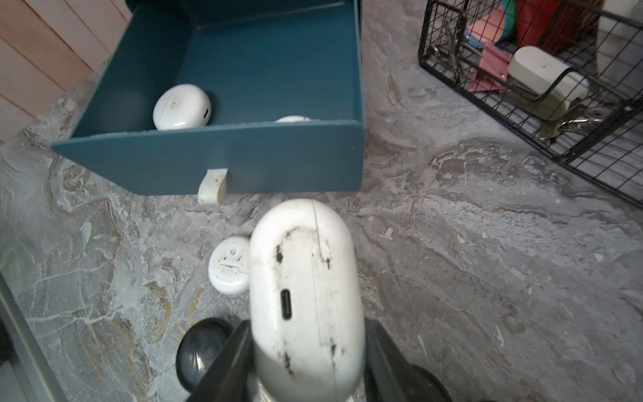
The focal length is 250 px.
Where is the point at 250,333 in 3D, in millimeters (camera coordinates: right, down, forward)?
(-25, 43, 87)

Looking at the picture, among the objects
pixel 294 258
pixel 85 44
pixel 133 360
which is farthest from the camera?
pixel 85 44

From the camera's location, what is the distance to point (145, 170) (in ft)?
0.527

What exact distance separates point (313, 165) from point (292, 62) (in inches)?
5.07

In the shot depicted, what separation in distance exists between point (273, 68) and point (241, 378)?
22.6 centimetres

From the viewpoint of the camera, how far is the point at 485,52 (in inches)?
10.48

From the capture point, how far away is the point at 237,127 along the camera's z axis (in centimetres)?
12.2

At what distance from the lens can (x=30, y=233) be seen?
0.956 feet

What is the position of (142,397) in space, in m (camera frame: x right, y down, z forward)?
(-0.149, 0.152, 0.204)

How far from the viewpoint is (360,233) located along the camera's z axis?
0.236 m

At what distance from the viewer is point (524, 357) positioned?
183mm

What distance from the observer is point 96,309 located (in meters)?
0.241

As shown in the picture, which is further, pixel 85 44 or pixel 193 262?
pixel 85 44

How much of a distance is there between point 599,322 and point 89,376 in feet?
1.337

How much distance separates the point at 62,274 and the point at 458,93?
1.577ft

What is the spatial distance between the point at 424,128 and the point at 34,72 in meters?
0.665

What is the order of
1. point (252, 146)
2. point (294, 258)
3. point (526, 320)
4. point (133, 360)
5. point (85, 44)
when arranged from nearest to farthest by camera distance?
point (294, 258)
point (252, 146)
point (526, 320)
point (133, 360)
point (85, 44)

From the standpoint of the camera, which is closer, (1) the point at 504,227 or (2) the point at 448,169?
(1) the point at 504,227

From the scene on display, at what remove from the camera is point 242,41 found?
0.246 meters

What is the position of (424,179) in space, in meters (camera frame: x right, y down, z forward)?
(0.102, -0.020, 0.249)

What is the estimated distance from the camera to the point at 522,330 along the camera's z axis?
0.189m

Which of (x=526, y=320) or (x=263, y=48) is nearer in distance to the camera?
(x=526, y=320)

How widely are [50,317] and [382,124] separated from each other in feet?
1.304
